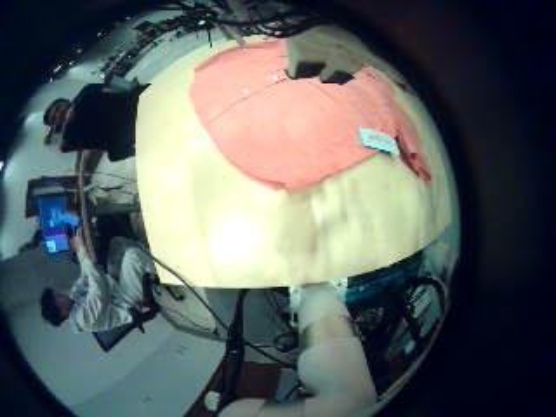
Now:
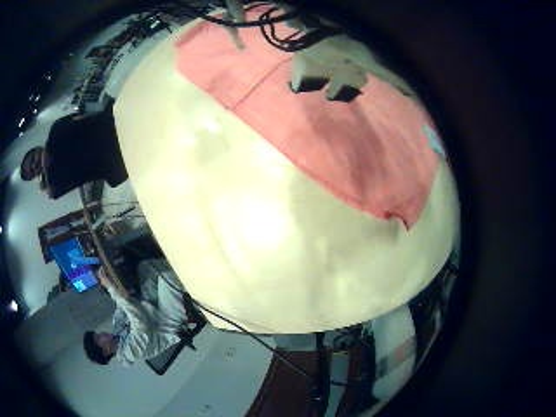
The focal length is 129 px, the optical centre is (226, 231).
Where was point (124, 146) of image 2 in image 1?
[140, 127]
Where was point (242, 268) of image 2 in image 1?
[189, 216]
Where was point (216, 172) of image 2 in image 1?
[189, 155]
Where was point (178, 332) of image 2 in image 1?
[130, 309]
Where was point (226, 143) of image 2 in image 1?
[198, 141]
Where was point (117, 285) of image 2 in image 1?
[88, 249]
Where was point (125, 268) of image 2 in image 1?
[98, 240]
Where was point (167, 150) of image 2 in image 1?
[168, 138]
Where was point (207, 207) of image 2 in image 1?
[179, 174]
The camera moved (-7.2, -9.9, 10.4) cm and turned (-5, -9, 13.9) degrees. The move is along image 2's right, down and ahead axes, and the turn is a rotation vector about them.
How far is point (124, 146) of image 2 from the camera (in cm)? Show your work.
Same point in image 1: (140, 127)
Lens distortion: too large to triangulate
Depth by eye ≈ 23.0 cm
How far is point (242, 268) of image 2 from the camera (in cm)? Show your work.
Same point in image 1: (189, 216)
Lens distortion: small
With the camera's turn undone = (189, 216) rotated by (5, 9, -13.9) degrees = (206, 212)
Parallax in y = 212 − 268 = -56 px
Pixels from centre = 212 − 231 = -19 px
Depth = (focal length × move down − pixels from centre × move ahead) ÷ parallax = (129 × (-9.9) − (-19) × 10.4) ÷ (-56) = (-1277.1 − (-197.6)) ÷ (-56) = -1079.5 ÷ (-56) = 19.3 cm
